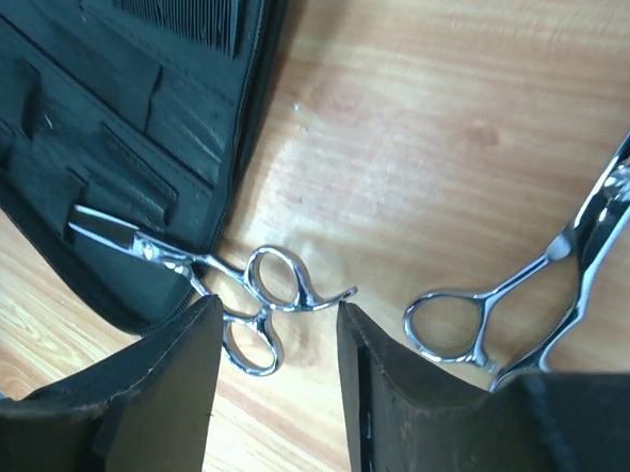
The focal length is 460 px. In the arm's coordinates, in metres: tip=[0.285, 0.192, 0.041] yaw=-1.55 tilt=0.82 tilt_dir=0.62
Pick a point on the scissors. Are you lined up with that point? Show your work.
Scissors: at (584, 240)
Spot straight below the gripper: (318, 287)
Offset right in the image ≈ 0.083 m
Offset up in the image ≈ 0.026 m
Image right, in the arm's axes = (cos(yaw), sin(yaw)) = (cos(-1.55), sin(-1.55)) = (0.021, -1.000)
Image up, in the arm's axes = (-sin(yaw), cos(yaw)) = (1.000, 0.021)
Move = offset right · image right + offset up · image up = 0.083 · (0.021, -1.000) + 0.026 · (1.000, 0.021) = (0.028, -0.082) m
Goal = tip + move = (0.285, 0.192) + (0.028, -0.082) = (0.313, 0.110) m
Length of the move = √(0.028² + (-0.082)²) = 0.087 m
Lined up (within 0.02 m)? 0.087 ≥ 0.02, so no
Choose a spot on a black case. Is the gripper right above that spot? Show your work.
Black case: at (101, 114)
Spot straight below the gripper: (318, 287)
Offset right in the image ≈ -0.107 m
Offset up in the image ≈ 0.067 m
Image right, in the arm's axes = (cos(yaw), sin(yaw)) = (cos(-1.55), sin(-1.55)) = (0.021, -1.000)
Image up, in the arm's axes = (-sin(yaw), cos(yaw)) = (1.000, 0.021)
Move = offset right · image right + offset up · image up = -0.107 · (0.021, -1.000) + 0.067 · (1.000, 0.021) = (0.065, 0.108) m
Goal = tip + move = (0.285, 0.192) + (0.065, 0.108) = (0.350, 0.300) m
Length of the move = √(0.065² + 0.108²) = 0.126 m
Lined up (within 0.02 m)? 0.126 ≥ 0.02, so no
